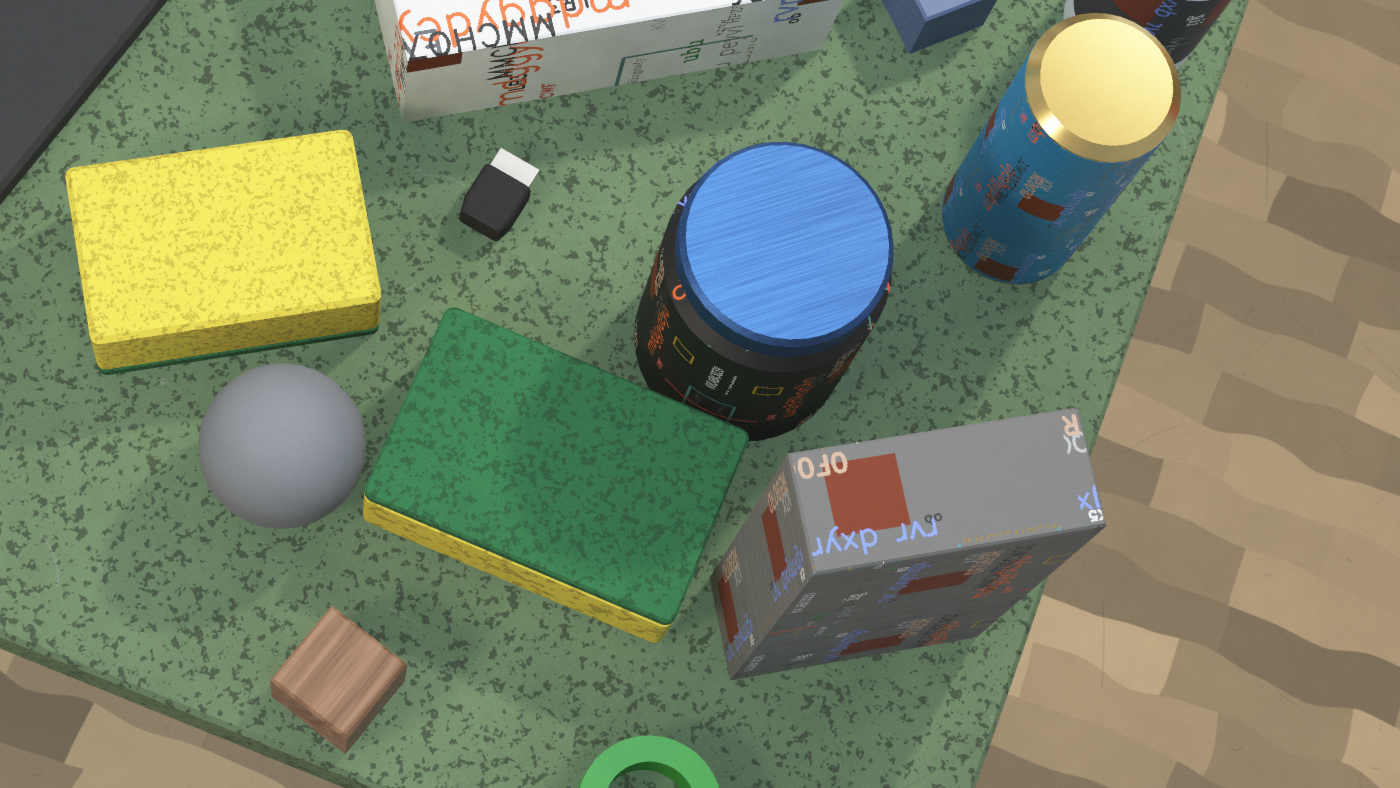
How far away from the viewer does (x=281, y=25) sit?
39.58 inches

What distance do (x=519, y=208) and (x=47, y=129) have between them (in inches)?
6.70

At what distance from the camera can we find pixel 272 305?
933 millimetres

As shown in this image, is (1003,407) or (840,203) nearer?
(840,203)

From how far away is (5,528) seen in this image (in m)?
0.94

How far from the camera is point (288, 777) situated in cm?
167.2

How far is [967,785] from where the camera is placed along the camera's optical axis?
959 mm

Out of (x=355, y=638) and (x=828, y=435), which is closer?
(x=355, y=638)

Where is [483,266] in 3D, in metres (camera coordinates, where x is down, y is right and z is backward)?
(-0.046, -0.079, -0.989)

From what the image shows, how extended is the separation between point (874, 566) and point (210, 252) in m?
0.28

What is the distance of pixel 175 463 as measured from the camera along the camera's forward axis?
0.95m

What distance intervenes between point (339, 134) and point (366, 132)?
44 millimetres

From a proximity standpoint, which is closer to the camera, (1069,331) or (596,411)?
(596,411)

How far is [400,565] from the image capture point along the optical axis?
0.95 m

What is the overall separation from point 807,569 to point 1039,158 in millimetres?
185

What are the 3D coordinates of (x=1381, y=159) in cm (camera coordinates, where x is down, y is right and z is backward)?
(-16.3, 47.5, -189.3)

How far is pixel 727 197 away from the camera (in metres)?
0.89
